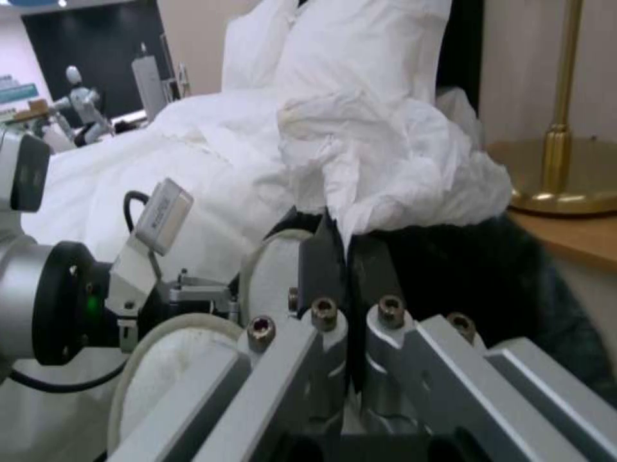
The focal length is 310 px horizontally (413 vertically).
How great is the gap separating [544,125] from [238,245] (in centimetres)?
74.5

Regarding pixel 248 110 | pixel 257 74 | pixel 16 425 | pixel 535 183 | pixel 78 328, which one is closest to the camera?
pixel 78 328

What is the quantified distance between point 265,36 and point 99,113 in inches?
141.77

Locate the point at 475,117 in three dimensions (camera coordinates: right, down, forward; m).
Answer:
(0.444, -0.230, 0.822)

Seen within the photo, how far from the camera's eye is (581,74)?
656mm

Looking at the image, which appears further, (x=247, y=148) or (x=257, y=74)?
(x=257, y=74)

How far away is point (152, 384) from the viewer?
200 millimetres

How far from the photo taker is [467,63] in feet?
2.64

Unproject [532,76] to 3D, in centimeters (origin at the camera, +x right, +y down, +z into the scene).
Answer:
(53.2, -27.8, 73.0)

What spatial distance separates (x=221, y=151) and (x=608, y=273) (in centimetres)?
60.9

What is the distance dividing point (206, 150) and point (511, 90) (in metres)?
0.75

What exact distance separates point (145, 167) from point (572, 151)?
0.81m

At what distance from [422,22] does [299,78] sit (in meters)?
0.36

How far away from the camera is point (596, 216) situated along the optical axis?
17.03 inches

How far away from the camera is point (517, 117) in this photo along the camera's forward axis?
779 millimetres

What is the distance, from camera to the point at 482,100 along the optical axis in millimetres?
837

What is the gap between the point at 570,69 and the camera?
47.4cm

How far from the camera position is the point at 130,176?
24.54 inches

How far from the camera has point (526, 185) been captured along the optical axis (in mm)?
484

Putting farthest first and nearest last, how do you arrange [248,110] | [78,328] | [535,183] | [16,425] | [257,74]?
[257,74]
[248,110]
[535,183]
[16,425]
[78,328]

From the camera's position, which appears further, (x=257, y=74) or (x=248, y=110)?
(x=257, y=74)

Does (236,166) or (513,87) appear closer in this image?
(236,166)

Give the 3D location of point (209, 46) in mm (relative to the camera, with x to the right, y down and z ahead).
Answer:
(-713, -1024, 2279)
